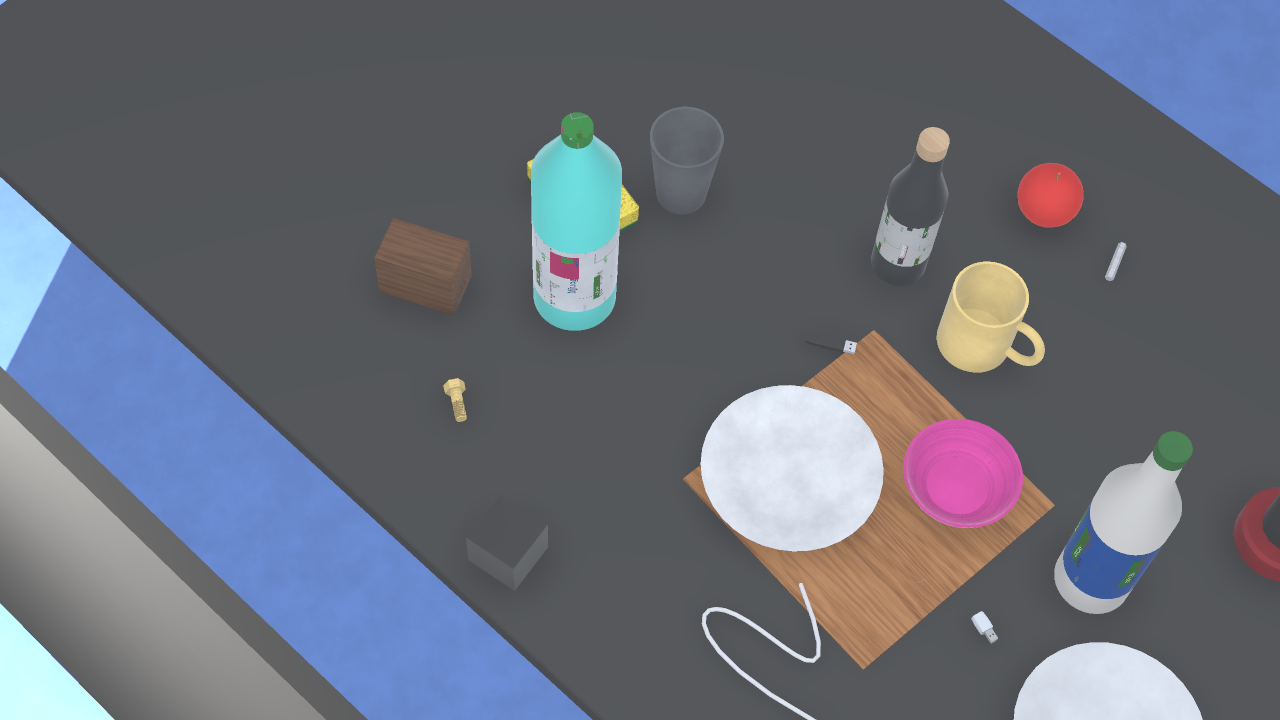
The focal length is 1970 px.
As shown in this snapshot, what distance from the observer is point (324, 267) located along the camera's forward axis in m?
2.101

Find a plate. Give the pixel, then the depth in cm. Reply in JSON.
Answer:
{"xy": [792, 468], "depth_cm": 200.3}

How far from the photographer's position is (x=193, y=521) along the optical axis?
9.459 ft

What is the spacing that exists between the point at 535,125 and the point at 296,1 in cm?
32.5

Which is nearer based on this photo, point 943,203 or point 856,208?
point 943,203

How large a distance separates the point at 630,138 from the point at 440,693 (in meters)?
0.959

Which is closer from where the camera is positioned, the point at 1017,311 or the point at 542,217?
the point at 542,217

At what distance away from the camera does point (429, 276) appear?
2.022 meters

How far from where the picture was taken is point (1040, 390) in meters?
2.063

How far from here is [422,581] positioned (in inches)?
112.28

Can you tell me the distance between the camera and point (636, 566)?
6.404 ft

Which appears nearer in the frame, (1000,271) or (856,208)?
(1000,271)

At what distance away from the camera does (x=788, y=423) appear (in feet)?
6.646

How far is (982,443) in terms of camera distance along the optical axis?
2008 mm

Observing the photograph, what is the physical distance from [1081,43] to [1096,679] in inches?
67.37

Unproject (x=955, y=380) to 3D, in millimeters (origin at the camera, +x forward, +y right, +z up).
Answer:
(2065, 331, -21)

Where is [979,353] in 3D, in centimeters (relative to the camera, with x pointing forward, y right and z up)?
(203.4, 35.0, 0.7)

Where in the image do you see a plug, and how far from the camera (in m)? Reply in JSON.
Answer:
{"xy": [984, 626], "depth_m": 1.923}

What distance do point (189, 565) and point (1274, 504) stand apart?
3.526 feet
